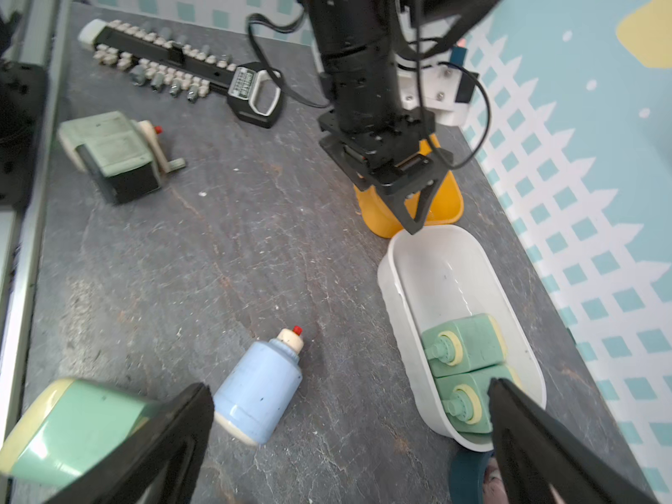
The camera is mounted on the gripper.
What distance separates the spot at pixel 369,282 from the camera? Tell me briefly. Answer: 40.7 cm, roughly.
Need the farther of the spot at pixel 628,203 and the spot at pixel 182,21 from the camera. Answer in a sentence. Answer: The spot at pixel 182,21 is the more distant one.
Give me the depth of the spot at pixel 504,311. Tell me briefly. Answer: 38.7 cm, roughly.
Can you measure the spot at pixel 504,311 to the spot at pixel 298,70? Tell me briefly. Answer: About 53.6 cm, straight-line.
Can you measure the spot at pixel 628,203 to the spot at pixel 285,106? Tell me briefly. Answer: Somewhere around 58.0 cm.
